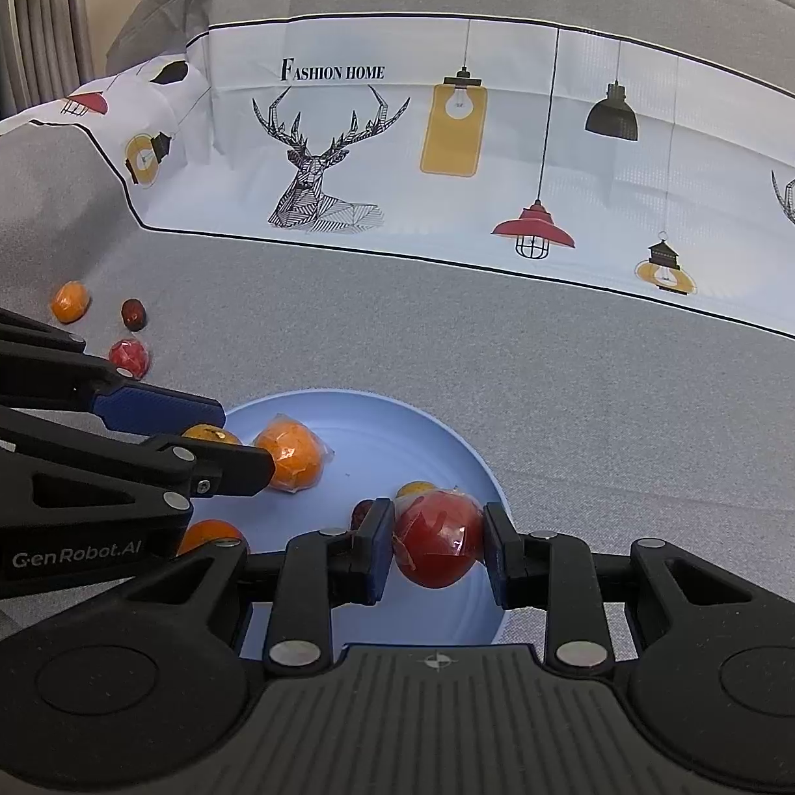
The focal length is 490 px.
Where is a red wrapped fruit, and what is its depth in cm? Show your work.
Position in the image: (436, 548)
Edges: (437, 589), (440, 488)
Apparent span = √((440 - 437)² + (589 - 488)²) = 101 px
True span ≈ 2.9 cm
Distance = focal length × true span / apparent span = 490 × 2.9 / 101 = 14.1 cm
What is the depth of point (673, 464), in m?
0.286
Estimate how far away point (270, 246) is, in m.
0.438
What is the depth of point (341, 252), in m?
0.432
